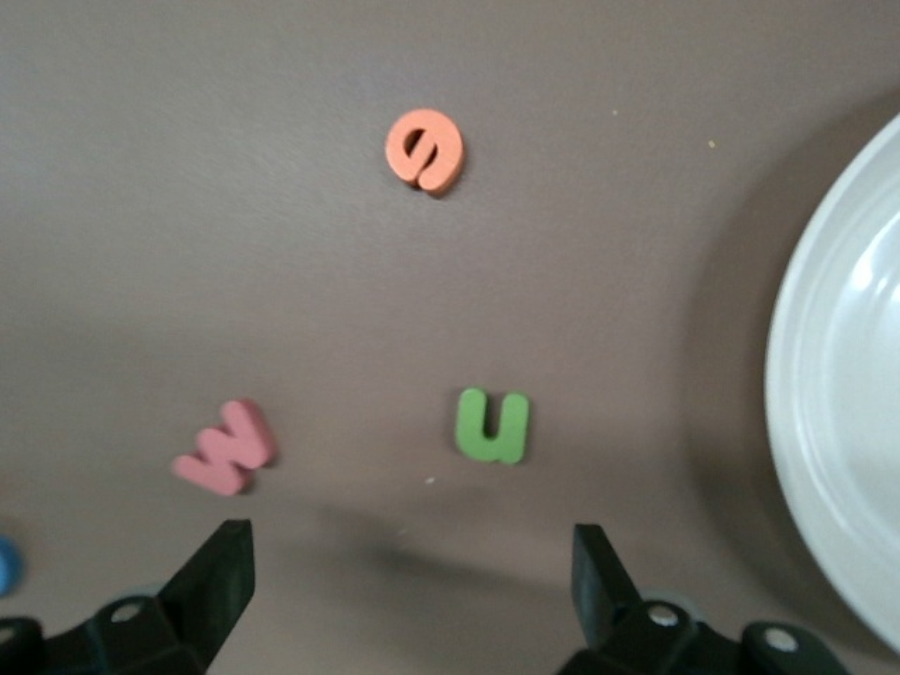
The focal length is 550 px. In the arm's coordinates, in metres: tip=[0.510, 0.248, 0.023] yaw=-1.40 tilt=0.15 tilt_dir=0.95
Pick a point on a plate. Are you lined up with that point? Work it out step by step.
Plate: at (833, 362)
Where the gripper would land: (431, 506)
Error right in the picture ≈ 0.127 m
Error up in the picture ≈ 0.051 m
Picture right, in the arm's axes = (cos(yaw), sin(yaw)) = (cos(-1.40), sin(-1.40)) = (0.170, -0.985)
Picture up, in the arm's axes = (-sin(yaw), cos(yaw)) = (0.985, 0.170)
Move = error right × picture right + error up × picture up = 0.127 × (0.170, -0.985) + 0.051 × (0.985, 0.170) = (0.072, -0.116) m
New position = tip + move = (0.510, 0.248) + (0.072, -0.116) = (0.582, 0.132) m
Distance to move = √(0.072² + (-0.116)²) = 0.137 m
Lined up (within 0.02 m)? 0.137 ≥ 0.02, so no
